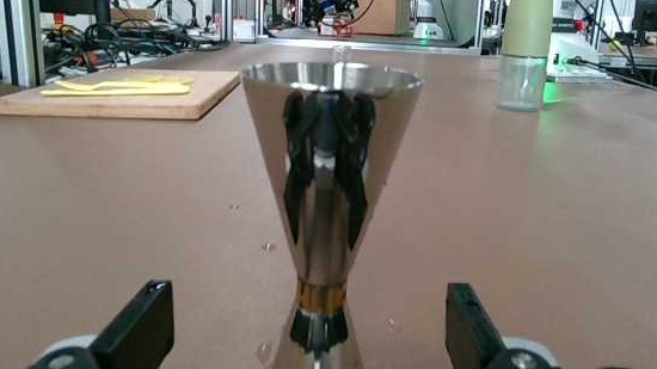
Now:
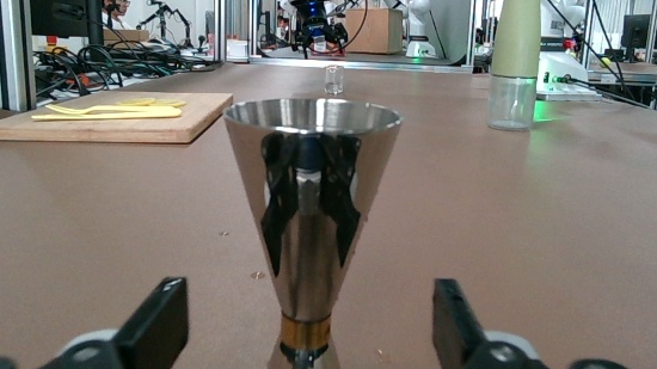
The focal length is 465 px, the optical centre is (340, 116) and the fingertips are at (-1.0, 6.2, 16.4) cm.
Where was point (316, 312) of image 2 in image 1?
[331, 277]
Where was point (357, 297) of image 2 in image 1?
[370, 270]
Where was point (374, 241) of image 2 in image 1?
[386, 217]
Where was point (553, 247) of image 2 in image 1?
[563, 225]
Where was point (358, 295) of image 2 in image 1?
[371, 268]
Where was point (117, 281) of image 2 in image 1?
[127, 252]
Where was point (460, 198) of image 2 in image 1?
[470, 176]
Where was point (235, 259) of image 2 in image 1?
[246, 232]
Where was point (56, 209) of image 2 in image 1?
[67, 182]
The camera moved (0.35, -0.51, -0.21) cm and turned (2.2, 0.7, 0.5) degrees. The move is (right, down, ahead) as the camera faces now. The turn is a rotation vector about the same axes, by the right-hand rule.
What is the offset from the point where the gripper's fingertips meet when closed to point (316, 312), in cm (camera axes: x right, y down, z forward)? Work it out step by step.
Same point in image 1: (331, 277)
Lens distortion: small
With the camera's turn undone = (331, 277) rotated by (-2.2, -0.7, -0.5) degrees = (327, 297)
Parallax in y = 297 - 312 = -15 px
Pixels from centre = 297 - 116 = 181 px
Depth = (focal length * move down - pixels from centre * move ahead) / parallax = (465 * (-0.51) - 181 * (-0.21)) / (-15) = (-237.15 - (-38.01)) / (-15) = -199.14 / (-15) = 13.3 cm
Right of the camera = (x - centre x) * depth / focal length = (316 - 340) * 13.3 / 465 = -0.7 cm
Down from the camera = (y - centre y) * depth / focal length = (312 - 116) * 13.3 / 465 = 5.6 cm
From the fingertips = (right, down, depth) - fingertips = (-0.7, 5.6, 13.3) - (-1.0, 6.2, 16.4) = (0.3, -0.6, -3.1) cm
Would closing now pinch that exact spot? maybe
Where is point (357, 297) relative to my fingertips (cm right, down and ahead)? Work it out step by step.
Same point in image 1: (370, 270)
Lens distortion: small
With the camera's turn undone = (370, 270) rotated by (-2.2, -0.7, -0.5) degrees = (366, 290)
Parallax in x = 366 - 357 = 9 px, too small to triangulate
Estimated depth: about 24.2 cm
Right of the camera = (x - centre x) * depth / focal length = (357 - 340) * 24.2 / 465 = 0.9 cm
Down from the camera = (y - centre y) * depth / focal length = (297 - 116) * 24.2 / 465 = 9.4 cm
From the fingertips = (right, down, depth) - fingertips = (0.9, 9.4, 24.2) - (-1.0, 6.2, 16.4) = (1.9, 3.2, 7.8) cm
Would closing now pinch that exact spot? no
